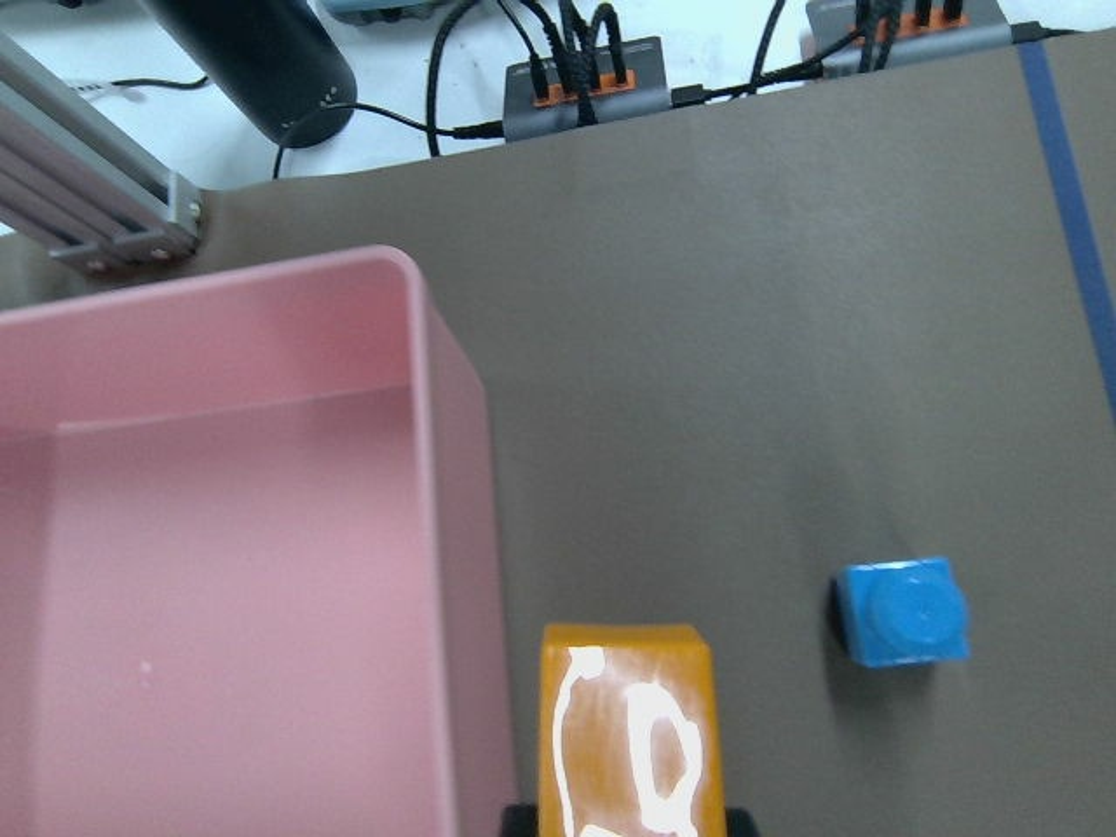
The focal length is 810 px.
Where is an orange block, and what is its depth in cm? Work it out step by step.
Position in the image: (630, 740)
Endpoints: (541, 730), (717, 730)
Apparent span = 717 - 541 = 176 px
Physical span ~ 3.1 cm
Depth = focal length * physical span / apparent span = 810 * 3.1 / 176 = 14.3 cm
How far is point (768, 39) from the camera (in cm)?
39.5
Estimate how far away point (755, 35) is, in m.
0.480
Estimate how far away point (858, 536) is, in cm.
29.9
